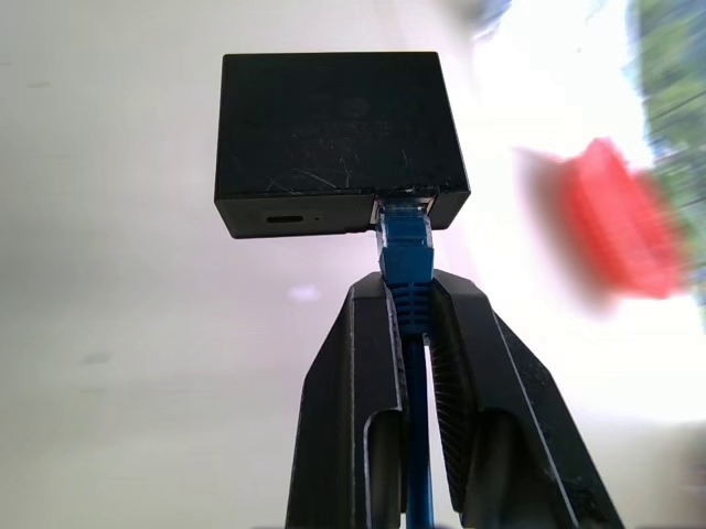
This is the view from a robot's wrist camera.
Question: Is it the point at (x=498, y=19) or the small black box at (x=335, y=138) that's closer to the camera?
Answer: The small black box at (x=335, y=138) is closer.

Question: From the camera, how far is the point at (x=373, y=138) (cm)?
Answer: That's 9.8 centimetres.

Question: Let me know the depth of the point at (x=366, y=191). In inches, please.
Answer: Its depth is about 3.7 inches.

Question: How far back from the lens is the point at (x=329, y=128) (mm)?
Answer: Roughly 97 millimetres.

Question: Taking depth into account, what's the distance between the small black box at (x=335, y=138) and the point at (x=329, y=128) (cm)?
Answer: I'd say 0.3 centimetres.

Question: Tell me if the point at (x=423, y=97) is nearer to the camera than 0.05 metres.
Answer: No.

